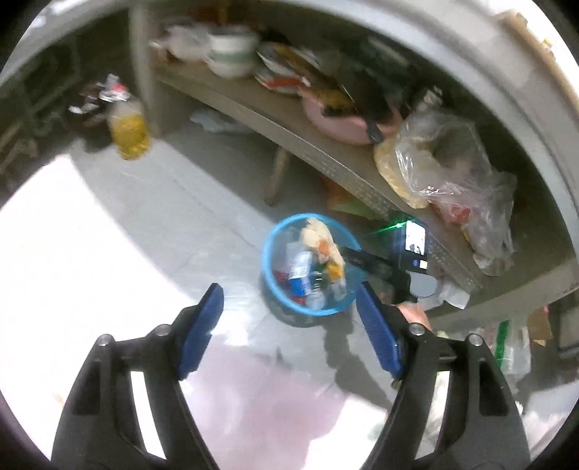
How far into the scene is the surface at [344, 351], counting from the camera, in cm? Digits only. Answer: 58.5
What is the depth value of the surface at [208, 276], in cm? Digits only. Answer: 59.9
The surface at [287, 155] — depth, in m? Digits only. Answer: 0.568
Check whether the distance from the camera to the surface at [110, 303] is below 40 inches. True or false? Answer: true
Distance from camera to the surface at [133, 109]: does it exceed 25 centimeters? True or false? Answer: true
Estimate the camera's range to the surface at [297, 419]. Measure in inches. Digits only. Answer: 18.1
